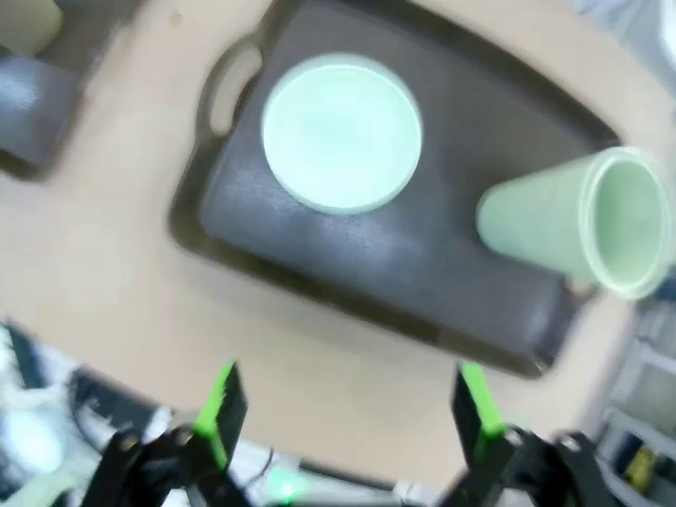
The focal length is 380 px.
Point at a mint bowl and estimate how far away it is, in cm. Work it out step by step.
Location: (339, 131)
Endpoints: (260, 133), (423, 133)
Apparent size = 423 - 260 = 163 px
True size ≈ 11.9 cm
Distance = focal length · true size / apparent size = 380 · 11.9 / 163 = 27.7 cm
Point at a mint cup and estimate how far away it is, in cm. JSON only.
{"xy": [570, 227], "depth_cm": 18.7}
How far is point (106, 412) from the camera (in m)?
0.46
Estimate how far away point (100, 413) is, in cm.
45.9
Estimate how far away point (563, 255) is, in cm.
20.4
